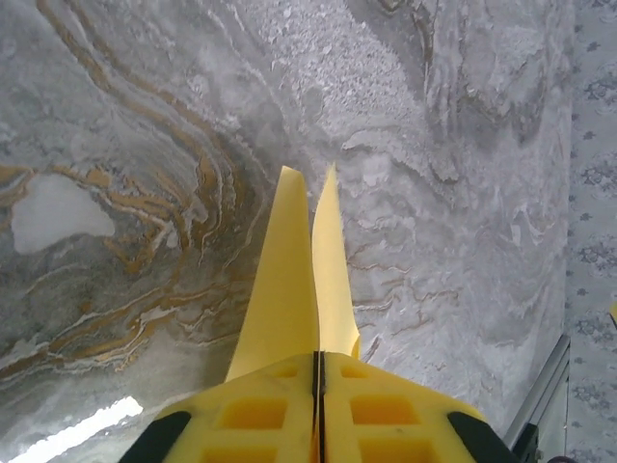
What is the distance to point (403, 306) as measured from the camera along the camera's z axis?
0.211 meters

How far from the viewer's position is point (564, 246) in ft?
1.677

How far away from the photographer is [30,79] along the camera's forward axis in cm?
8.5

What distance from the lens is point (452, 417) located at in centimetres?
6.1

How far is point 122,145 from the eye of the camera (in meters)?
0.100

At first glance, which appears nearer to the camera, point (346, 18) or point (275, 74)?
point (275, 74)

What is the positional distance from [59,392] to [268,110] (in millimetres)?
104

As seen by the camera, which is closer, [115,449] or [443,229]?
[115,449]

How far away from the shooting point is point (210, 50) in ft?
0.381

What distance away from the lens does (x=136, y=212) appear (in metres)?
0.104

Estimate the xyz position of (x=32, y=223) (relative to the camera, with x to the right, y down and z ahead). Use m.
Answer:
(-0.065, -0.002, 0.087)

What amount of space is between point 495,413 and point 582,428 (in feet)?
1.314

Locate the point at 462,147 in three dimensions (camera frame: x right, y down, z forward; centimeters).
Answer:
(10.0, -5.7, 25.3)

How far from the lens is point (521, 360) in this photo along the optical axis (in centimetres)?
39.7

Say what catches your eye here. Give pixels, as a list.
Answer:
- paper (300, 261)

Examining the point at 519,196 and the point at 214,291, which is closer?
the point at 214,291

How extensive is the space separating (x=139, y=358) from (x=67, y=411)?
0.020 meters

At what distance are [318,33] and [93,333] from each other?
13.1 cm
